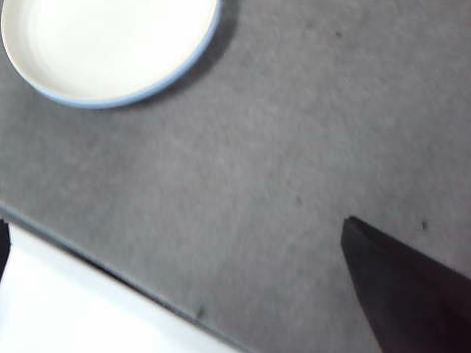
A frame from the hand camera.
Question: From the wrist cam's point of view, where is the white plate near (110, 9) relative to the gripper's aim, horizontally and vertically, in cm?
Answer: Left: 6.2 cm, then up: 1.7 cm

